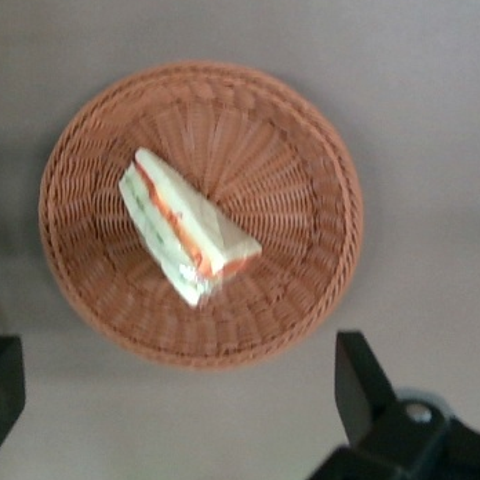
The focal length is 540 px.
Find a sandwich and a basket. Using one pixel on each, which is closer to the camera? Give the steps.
Sandwich: at (184, 226), depth ~ 43.8 cm
Basket: at (88, 280), depth ~ 51.7 cm
Comparison: 43.8 < 51.7
Closer to the camera: sandwich
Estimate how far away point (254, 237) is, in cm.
52.4
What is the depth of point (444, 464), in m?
0.096
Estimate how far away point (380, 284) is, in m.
0.554
